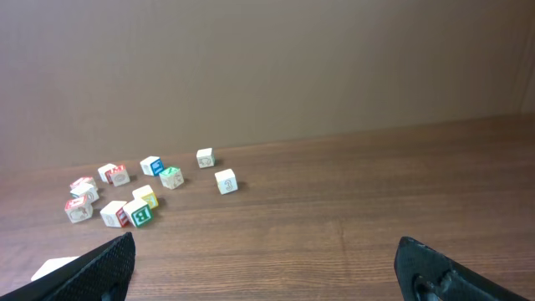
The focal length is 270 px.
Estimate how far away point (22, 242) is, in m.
0.43
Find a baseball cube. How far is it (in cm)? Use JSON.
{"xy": [112, 212], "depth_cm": 41.2}
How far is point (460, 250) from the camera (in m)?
0.30
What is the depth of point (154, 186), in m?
0.54
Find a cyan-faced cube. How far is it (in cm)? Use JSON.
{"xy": [136, 209], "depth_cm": 41.6}
